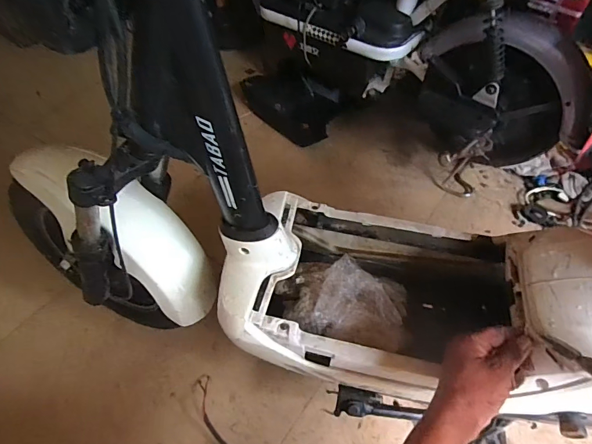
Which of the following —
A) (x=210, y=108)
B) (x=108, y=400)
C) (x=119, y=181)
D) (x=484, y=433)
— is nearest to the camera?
(x=210, y=108)

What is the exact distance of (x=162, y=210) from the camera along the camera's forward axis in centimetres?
62.6

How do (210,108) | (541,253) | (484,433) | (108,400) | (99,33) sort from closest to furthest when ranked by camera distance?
(99,33)
(210,108)
(541,253)
(484,433)
(108,400)

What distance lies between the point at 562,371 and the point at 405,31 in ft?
2.78

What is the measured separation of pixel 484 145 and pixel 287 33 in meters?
0.65

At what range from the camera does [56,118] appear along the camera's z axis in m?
1.43

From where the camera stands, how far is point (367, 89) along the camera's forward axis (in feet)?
3.66

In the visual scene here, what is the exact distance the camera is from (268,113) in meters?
1.31

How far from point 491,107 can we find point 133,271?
0.84 metres

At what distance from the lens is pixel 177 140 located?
435 millimetres

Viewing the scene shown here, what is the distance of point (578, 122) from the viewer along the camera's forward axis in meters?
0.86

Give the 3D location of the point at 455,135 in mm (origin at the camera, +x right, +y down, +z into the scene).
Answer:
(404, -219, 1005)

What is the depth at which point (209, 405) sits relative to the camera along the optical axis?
0.75m

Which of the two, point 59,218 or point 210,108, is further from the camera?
point 59,218

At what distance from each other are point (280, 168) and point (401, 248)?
0.51m

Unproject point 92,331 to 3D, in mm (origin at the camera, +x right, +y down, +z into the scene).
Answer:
(-440, 237, 856)

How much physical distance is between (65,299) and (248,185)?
647mm

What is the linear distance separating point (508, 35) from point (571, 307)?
2.029 feet

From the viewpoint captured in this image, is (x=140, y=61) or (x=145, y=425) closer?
(x=140, y=61)

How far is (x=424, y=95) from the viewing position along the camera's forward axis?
1014mm

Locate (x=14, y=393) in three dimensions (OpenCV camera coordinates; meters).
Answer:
(-0.548, 0.332, 0.769)

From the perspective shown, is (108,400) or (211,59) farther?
(108,400)

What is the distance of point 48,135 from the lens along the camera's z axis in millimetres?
1408
